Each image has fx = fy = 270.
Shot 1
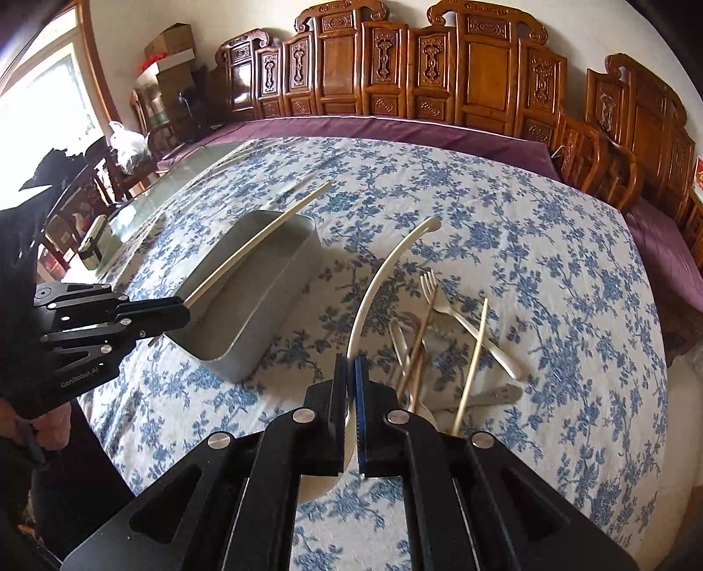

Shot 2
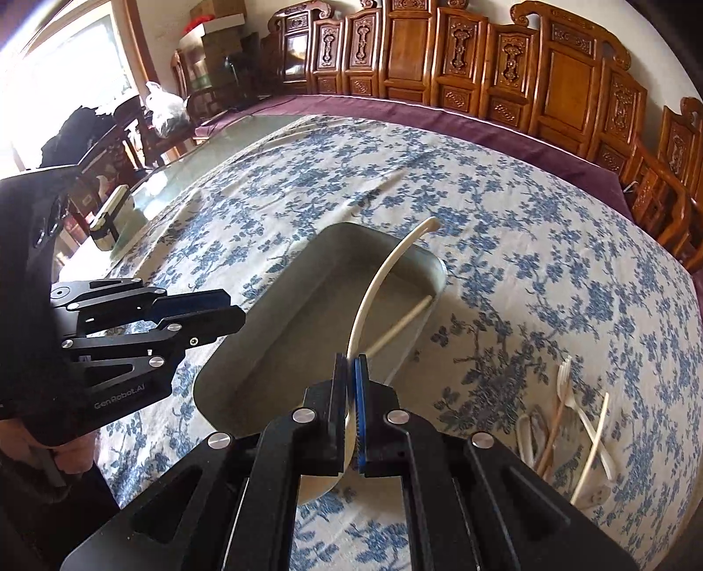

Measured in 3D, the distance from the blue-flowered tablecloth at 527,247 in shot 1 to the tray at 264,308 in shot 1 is 356 millimeters.
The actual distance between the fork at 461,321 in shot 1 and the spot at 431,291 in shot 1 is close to 52 millimeters.
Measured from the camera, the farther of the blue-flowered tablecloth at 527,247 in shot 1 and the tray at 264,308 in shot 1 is the blue-flowered tablecloth.
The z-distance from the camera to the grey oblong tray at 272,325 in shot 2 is 237 millimeters.
